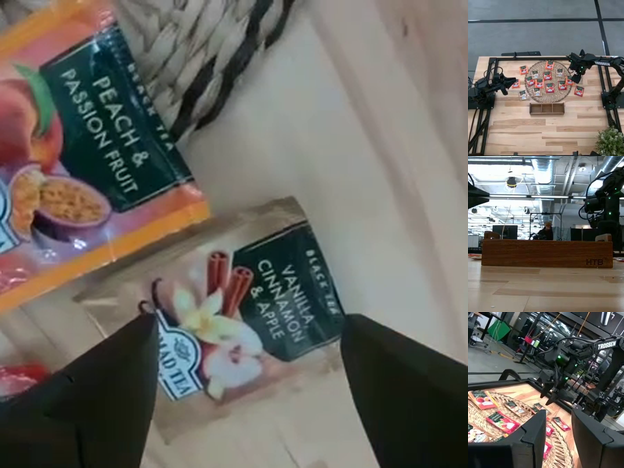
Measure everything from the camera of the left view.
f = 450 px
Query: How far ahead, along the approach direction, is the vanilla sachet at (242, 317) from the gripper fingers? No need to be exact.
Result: 4 cm or so.
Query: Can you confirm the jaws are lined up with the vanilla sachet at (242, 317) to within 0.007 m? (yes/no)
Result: no
